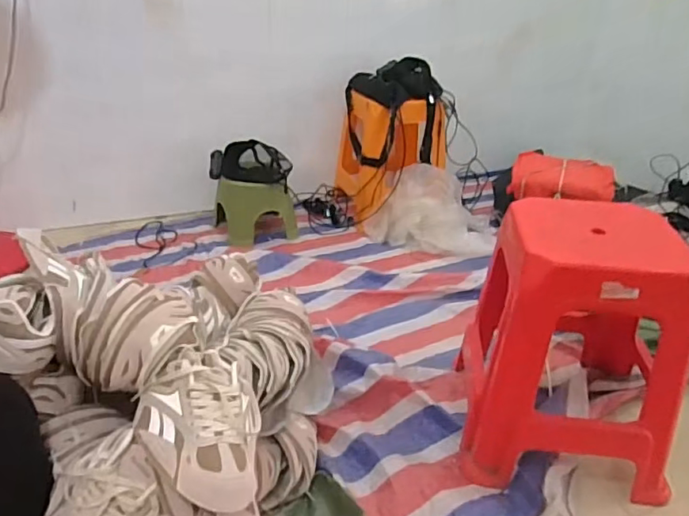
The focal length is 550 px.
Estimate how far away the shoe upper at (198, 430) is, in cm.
69.9
